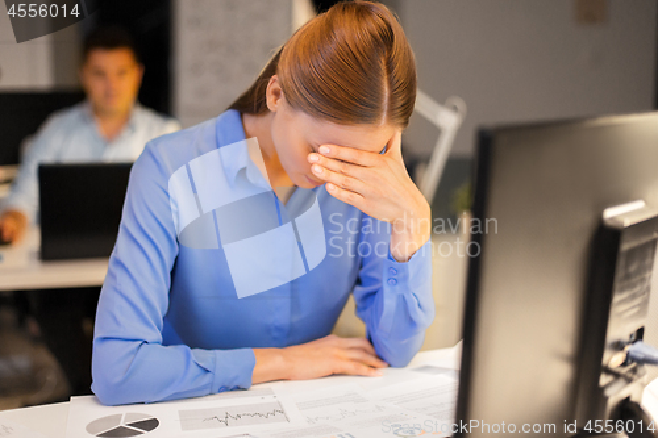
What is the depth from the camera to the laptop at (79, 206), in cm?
180.9
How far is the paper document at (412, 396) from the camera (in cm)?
93.5
